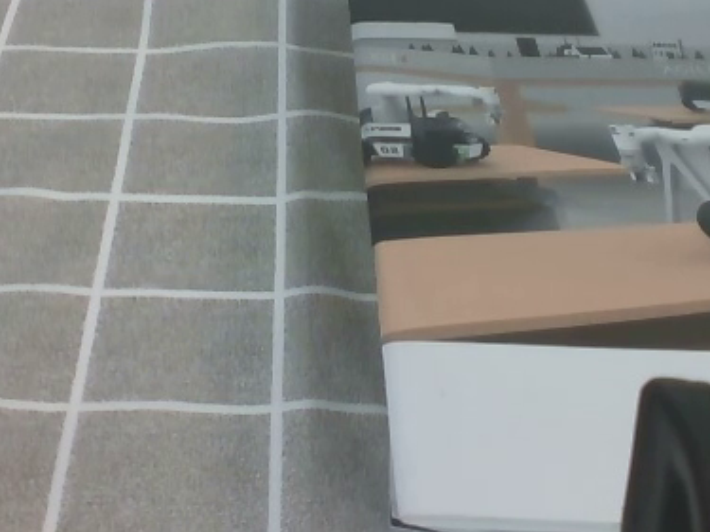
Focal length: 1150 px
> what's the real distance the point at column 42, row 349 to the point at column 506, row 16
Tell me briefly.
Around 6.6 inches, point to point.
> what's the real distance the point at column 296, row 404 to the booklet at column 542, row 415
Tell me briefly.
Around 2.5 inches, point to point.
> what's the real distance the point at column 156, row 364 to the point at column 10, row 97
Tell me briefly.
Around 5.0 inches, point to point.
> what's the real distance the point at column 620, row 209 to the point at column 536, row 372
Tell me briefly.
Around 2.3 inches, point to point.
